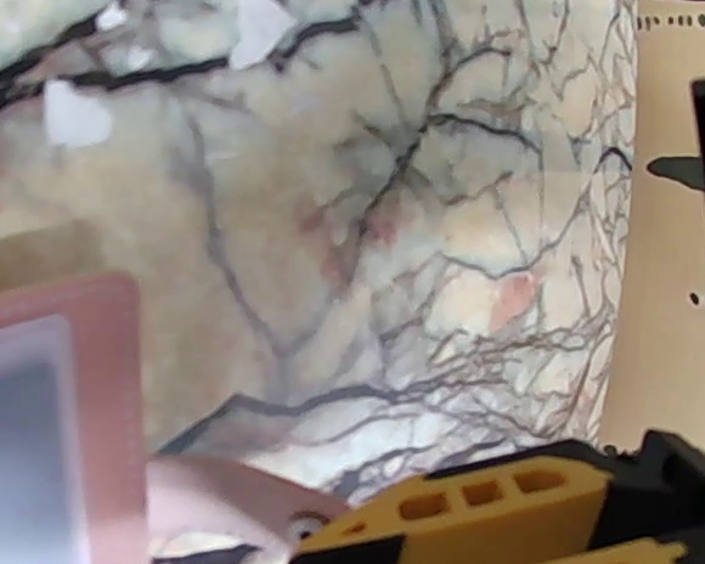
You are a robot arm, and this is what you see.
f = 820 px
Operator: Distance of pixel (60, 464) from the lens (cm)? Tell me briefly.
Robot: Measured from the camera, pixel (60, 464) is 12.1 cm away.
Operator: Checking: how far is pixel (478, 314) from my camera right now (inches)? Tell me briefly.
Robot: The distance between the lens and pixel (478, 314) is 12.5 in.
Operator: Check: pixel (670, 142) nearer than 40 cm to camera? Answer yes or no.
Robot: no
